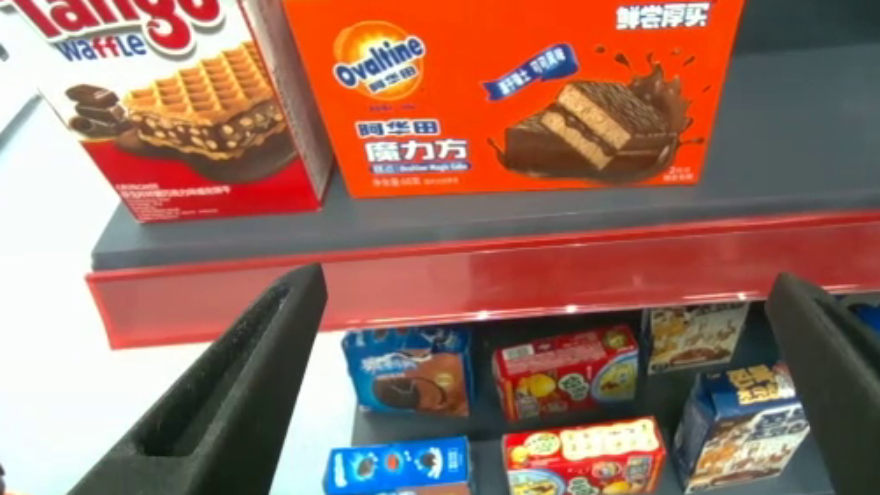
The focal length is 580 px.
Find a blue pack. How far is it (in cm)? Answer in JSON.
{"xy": [397, 483], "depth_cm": 46.6}
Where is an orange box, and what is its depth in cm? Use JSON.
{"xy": [487, 93], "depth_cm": 21.9}
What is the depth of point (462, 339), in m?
0.517
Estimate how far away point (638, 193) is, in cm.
24.3
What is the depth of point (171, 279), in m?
0.256
